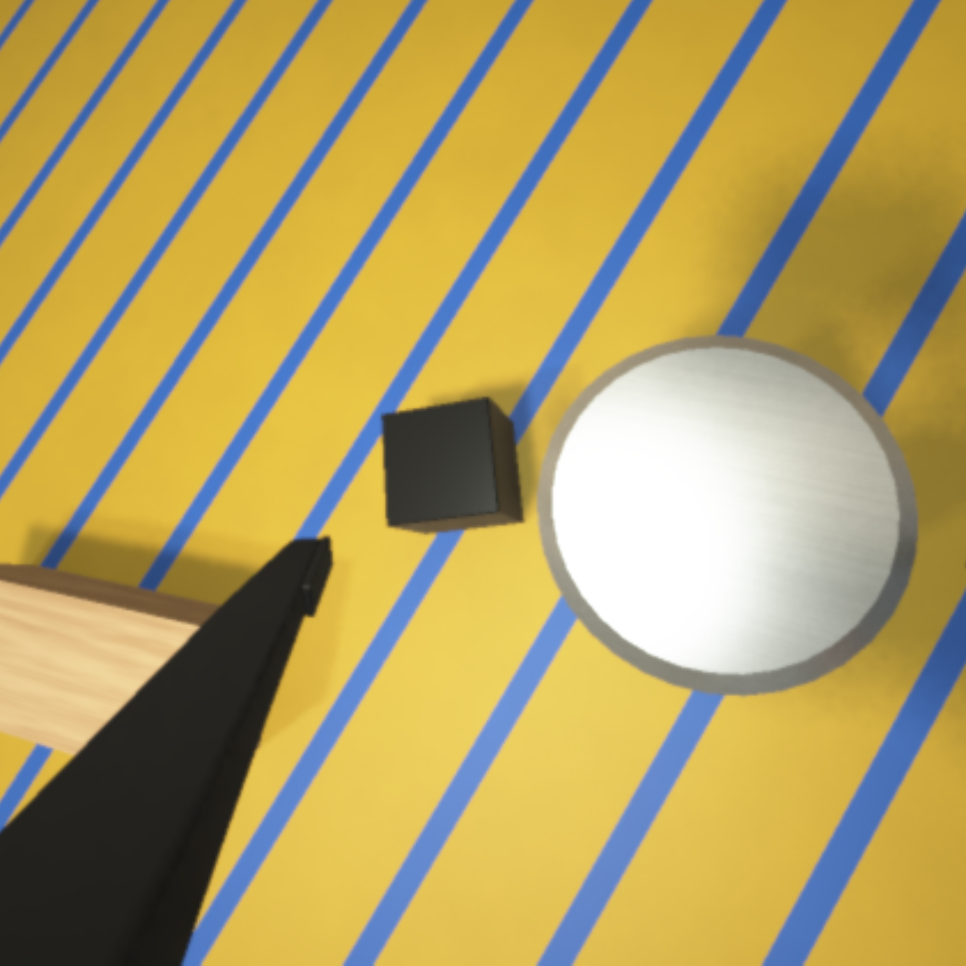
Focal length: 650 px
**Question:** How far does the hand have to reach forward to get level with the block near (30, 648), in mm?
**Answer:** 90 mm along the approach axis.

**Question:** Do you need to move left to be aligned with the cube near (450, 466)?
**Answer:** Yes.

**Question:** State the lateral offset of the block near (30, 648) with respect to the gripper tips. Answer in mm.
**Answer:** Best guess: 192 mm to the left.

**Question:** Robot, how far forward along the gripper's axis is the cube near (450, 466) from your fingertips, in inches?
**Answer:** The cube near (450, 466): 4.0 in.

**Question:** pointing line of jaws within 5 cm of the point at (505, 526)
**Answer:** No.

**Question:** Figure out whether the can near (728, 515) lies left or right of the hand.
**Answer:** Right, no doubt.

